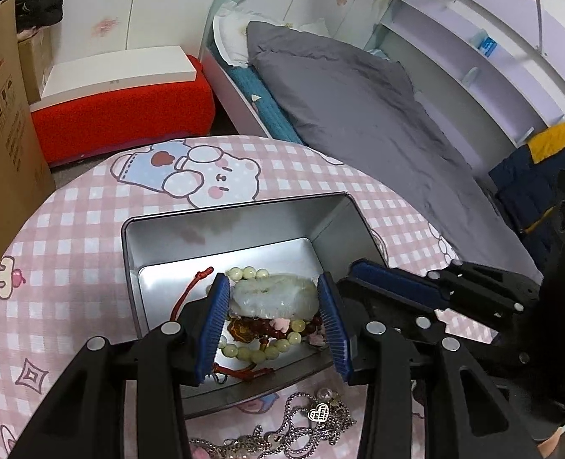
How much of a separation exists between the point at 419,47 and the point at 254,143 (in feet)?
5.262

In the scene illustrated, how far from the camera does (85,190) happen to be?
0.541ft

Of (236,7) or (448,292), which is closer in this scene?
(448,292)

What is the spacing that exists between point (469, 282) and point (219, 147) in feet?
0.762

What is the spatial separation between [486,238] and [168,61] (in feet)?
4.703

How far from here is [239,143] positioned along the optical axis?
250 mm

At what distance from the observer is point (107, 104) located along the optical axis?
0.683 metres

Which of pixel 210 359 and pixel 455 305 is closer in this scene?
pixel 210 359

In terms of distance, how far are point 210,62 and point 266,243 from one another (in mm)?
1112

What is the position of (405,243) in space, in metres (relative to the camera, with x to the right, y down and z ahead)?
(0.140, 0.017, 0.273)

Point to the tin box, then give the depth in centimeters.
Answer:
(230, 228), 15.4 centimeters

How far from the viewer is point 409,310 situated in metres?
0.108

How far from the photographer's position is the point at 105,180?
17.6cm

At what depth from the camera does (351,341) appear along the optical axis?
7.5 centimetres

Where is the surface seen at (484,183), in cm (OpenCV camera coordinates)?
(113.3, -23.4, 110.9)

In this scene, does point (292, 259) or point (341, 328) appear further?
point (292, 259)

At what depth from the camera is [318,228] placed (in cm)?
20.3

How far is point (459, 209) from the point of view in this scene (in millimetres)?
768
